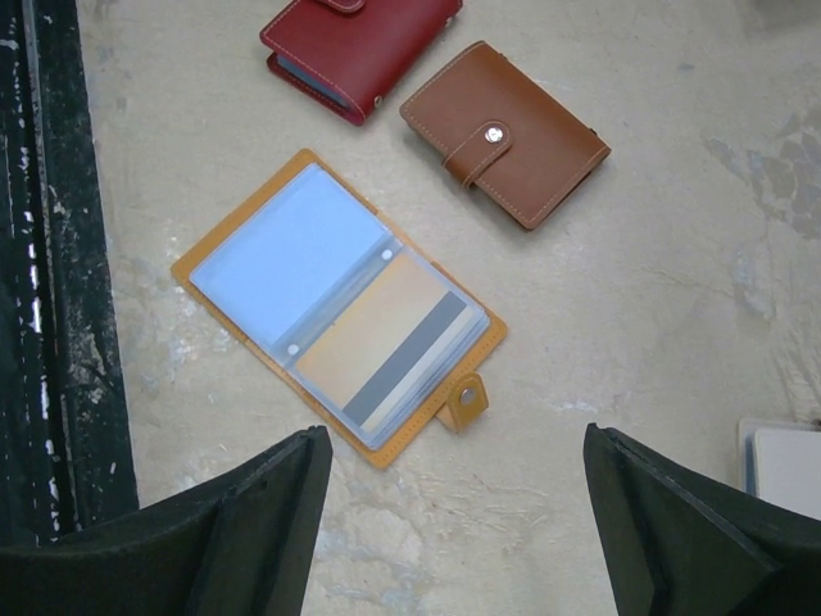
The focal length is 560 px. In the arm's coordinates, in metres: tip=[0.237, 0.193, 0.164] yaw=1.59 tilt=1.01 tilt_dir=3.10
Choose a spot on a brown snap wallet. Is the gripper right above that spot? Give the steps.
Brown snap wallet: at (517, 146)
Where the gripper would land: (432, 460)
Gap right in the picture ~ 0.047 m
Gap up in the picture ~ 0.172 m
Picture right, in the arm's axes = (cos(yaw), sin(yaw)) = (cos(1.59), sin(1.59)) = (-0.019, 1.000)
Picture up, in the arm's axes = (-sin(yaw), cos(yaw)) = (-1.000, -0.019)
Move = gap right * picture right + gap up * picture up = 0.047 * (-0.019, 1.000) + 0.172 * (-1.000, -0.019) = (-0.173, 0.044) m
Goal = tip + move = (0.237, 0.193) + (-0.173, 0.044) = (0.064, 0.237) m
Distance to move = sqrt((-0.173)**2 + 0.044**2) = 0.179 m
Lined up (within 0.02 m)? 0.179 >= 0.02, so no
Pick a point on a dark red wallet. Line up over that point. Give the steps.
Dark red wallet: at (348, 44)
Where the gripper would land: (432, 460)
Gap right in the picture ~ -0.051 m
Gap up in the picture ~ 0.234 m
Picture right, in the arm's axes = (cos(yaw), sin(yaw)) = (cos(1.59), sin(1.59)) = (-0.019, 1.000)
Picture up, in the arm's axes = (-sin(yaw), cos(yaw)) = (-1.000, -0.019)
Move = gap right * picture right + gap up * picture up = -0.051 * (-0.019, 1.000) + 0.234 * (-1.000, -0.019) = (-0.233, -0.055) m
Goal = tip + move = (0.237, 0.193) + (-0.233, -0.055) = (0.004, 0.138) m
Distance to move = sqrt((-0.233)**2 + (-0.055)**2) = 0.239 m
Already lined up (within 0.02 m)? 0.239 >= 0.02, so no
